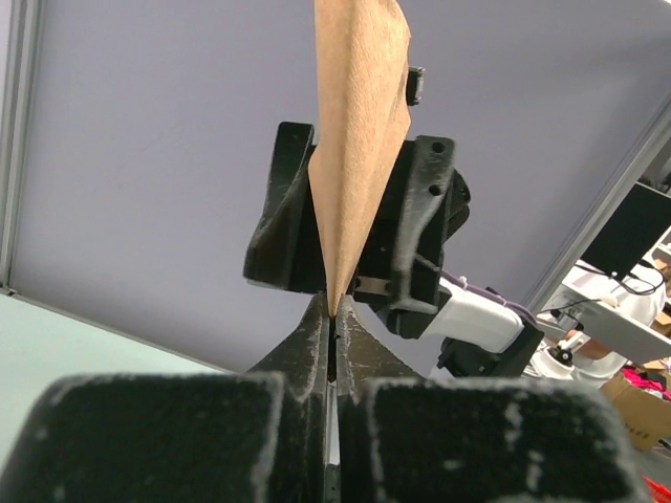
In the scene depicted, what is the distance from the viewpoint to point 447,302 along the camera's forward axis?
0.400 m

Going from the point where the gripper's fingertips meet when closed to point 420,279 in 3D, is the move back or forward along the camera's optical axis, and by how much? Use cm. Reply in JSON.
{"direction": "forward", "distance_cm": 7.8}

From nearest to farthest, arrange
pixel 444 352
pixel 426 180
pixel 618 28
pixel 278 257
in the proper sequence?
1. pixel 278 257
2. pixel 426 180
3. pixel 444 352
4. pixel 618 28

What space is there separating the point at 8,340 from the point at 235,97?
58.2 cm

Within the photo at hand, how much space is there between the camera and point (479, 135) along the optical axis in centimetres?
71.1

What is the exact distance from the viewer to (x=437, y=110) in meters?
0.694

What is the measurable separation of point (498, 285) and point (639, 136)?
1.171 feet

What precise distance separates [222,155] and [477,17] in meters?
0.481

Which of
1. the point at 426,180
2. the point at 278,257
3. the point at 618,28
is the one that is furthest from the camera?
the point at 618,28

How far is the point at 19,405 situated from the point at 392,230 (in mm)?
693

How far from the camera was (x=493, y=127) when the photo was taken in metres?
0.704

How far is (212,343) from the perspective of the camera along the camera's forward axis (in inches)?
35.95

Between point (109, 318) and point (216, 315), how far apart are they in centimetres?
23.7

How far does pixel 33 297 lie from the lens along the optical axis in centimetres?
87.3

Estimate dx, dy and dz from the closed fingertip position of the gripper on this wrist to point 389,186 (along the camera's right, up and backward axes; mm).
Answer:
(32, 58, -93)

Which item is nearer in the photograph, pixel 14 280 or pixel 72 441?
pixel 72 441

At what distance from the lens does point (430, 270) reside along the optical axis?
227 millimetres

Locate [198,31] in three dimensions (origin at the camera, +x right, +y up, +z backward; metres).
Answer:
(-0.229, 0.362, -0.661)

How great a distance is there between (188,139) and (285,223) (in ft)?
2.009

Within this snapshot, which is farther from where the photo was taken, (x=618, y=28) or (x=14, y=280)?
(x=14, y=280)

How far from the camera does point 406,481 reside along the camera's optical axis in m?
0.030

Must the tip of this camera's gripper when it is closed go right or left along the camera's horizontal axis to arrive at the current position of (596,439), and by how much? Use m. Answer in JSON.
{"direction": "right", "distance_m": 0.022}

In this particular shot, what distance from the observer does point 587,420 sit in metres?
0.032

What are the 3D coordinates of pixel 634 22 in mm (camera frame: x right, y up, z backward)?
(463, 364, -637)

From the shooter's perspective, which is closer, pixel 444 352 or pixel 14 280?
pixel 444 352

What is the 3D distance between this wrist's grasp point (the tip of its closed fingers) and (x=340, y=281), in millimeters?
23

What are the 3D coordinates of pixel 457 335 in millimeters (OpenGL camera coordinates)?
(132, -91, -456)
